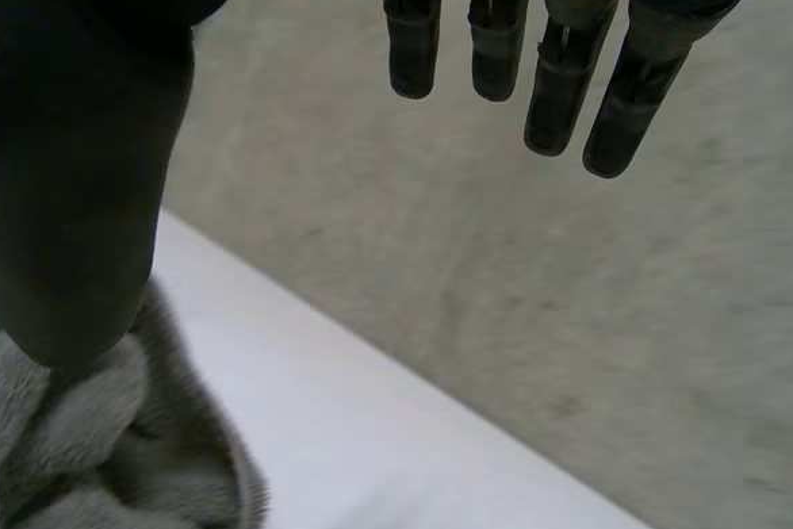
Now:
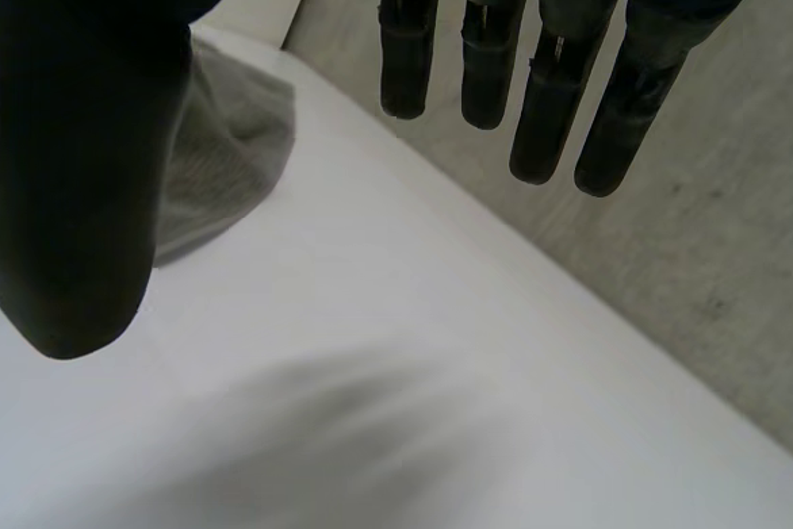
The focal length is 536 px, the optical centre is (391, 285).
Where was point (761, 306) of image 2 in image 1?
[602, 398]
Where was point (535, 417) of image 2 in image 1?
out of view
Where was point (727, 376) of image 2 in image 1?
[589, 465]
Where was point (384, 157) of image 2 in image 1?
[248, 305]
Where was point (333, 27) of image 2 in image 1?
[187, 171]
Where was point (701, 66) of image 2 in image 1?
[515, 197]
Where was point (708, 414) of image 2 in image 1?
[575, 512]
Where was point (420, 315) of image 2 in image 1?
[281, 506]
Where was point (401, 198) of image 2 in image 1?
[264, 354]
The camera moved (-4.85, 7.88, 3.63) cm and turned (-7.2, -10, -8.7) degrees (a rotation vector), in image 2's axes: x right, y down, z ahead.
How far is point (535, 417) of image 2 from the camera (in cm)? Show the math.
Same point in image 1: out of view, so can't triangulate
Depth ≈ 33.4 cm
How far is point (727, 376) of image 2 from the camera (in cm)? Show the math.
Same point in image 1: (589, 465)
Lens distortion: small
With the camera's turn undone = (589, 465) rotated by (7.2, 10, 8.7) degrees = (666, 440)
Disparity in y = 440 - 376 = 64 px
Pixels from centre = 440 - 285 = 155 px
Depth = (focal length · move down - pixels from centre · move ahead) / disparity = (536 · 7.88 - 155 · 3.63) / 64 = (4223.68 - 562.65) / 64 = 3661.03 / 64 = 57.2 cm
